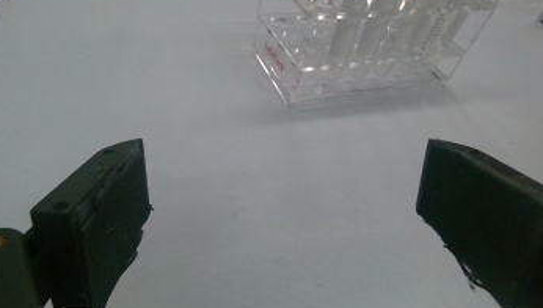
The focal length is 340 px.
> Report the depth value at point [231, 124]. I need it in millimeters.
That's 231mm.
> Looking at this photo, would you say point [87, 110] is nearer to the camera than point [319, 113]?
yes
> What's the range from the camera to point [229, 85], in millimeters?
Estimated at 262mm.
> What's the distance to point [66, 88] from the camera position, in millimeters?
Somewhere near 231mm.
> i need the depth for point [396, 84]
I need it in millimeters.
288mm.
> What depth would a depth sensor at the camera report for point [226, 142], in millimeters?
Point [226, 142] sits about 219mm away.
